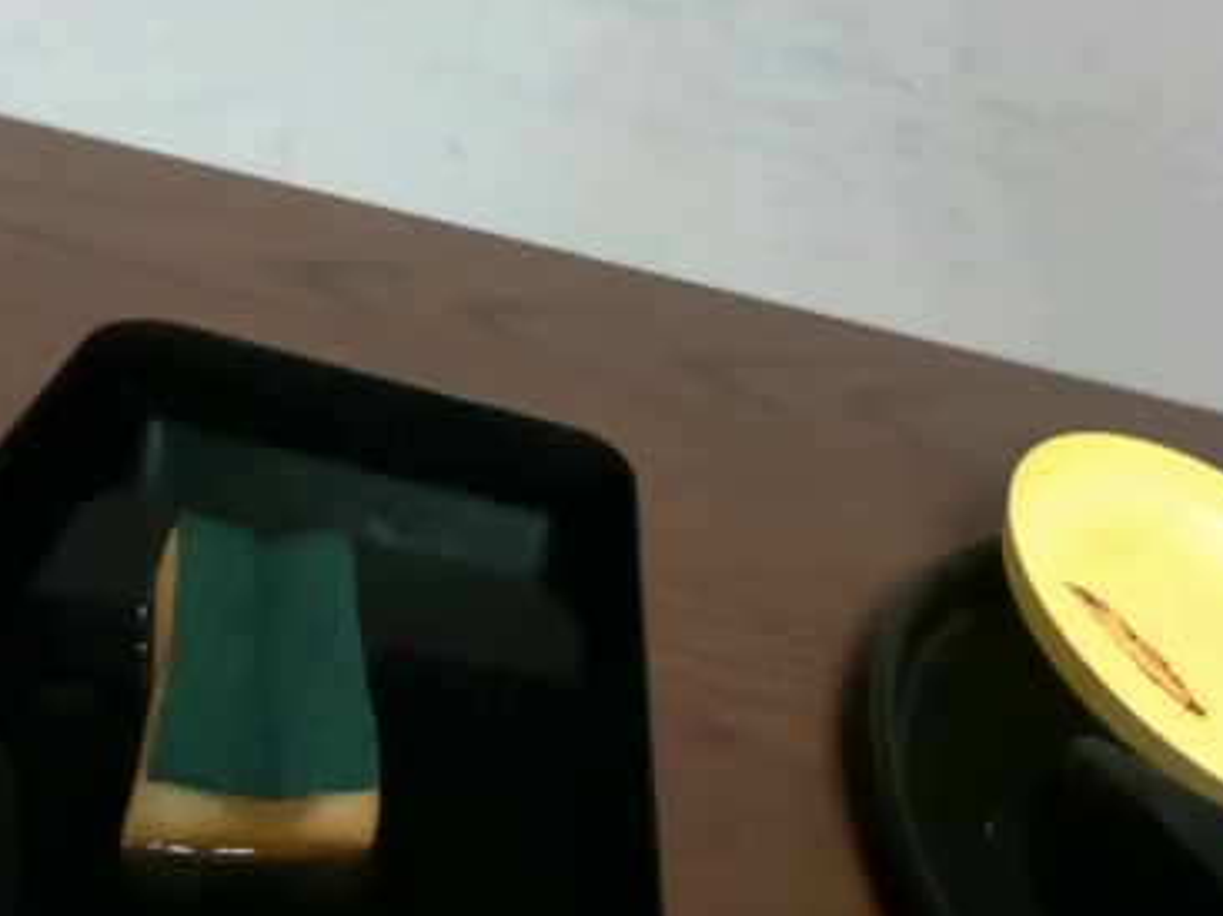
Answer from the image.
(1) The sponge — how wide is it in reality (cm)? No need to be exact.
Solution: 5 cm
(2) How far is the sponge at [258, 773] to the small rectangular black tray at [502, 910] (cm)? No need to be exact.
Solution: 7 cm
